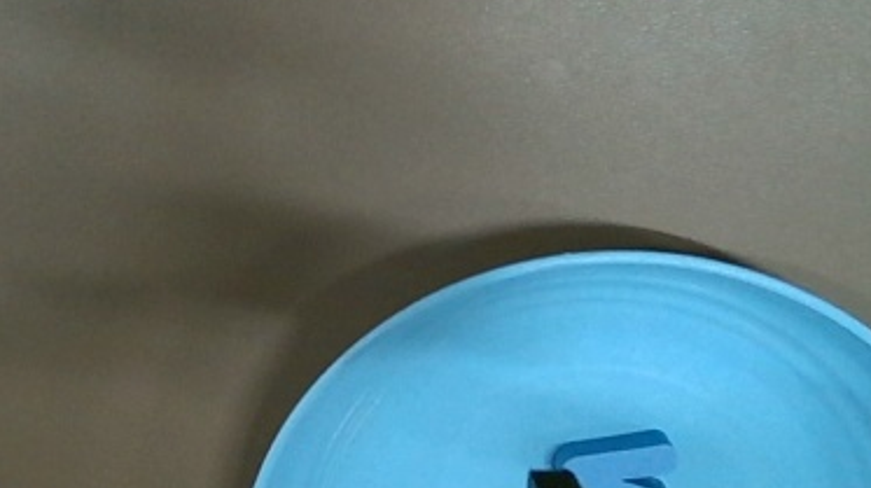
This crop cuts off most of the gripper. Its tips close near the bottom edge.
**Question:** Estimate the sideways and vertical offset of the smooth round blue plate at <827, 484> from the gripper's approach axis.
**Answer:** Right: 5.9 inches, then down: 1.5 inches

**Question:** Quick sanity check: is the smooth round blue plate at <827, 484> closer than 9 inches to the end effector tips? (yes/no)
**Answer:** Yes

